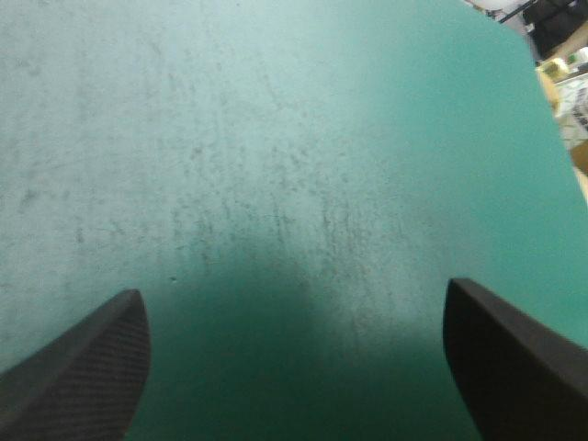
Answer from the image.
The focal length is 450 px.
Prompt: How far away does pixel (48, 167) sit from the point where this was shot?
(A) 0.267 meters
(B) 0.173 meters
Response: A

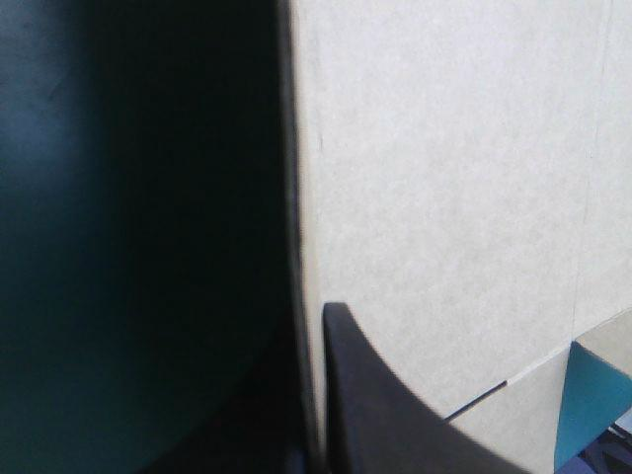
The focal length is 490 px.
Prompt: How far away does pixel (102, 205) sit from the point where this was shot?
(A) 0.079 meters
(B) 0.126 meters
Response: B

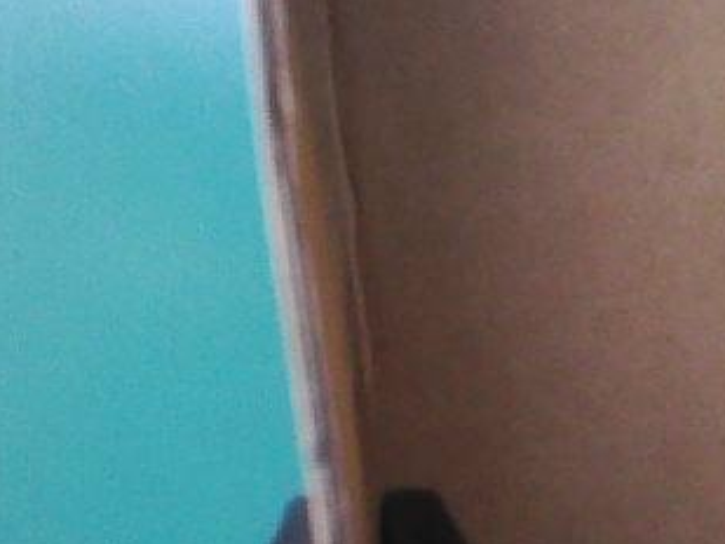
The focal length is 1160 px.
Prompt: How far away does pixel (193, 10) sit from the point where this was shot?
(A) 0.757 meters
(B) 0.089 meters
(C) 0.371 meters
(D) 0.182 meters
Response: C

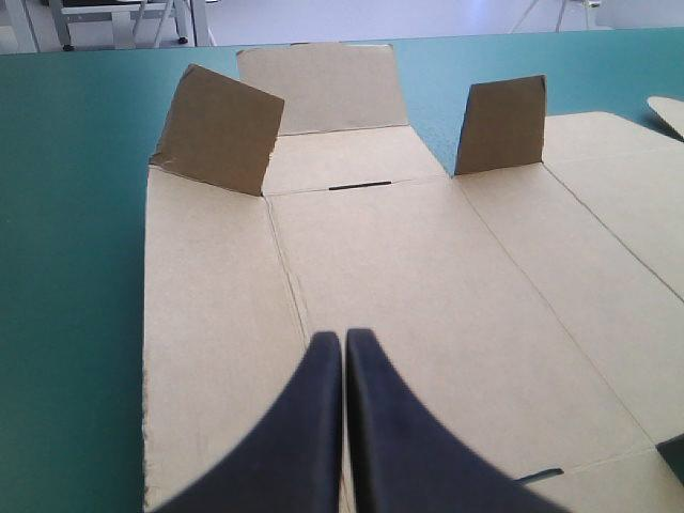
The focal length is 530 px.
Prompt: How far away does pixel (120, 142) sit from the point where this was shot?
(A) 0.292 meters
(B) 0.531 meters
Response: B

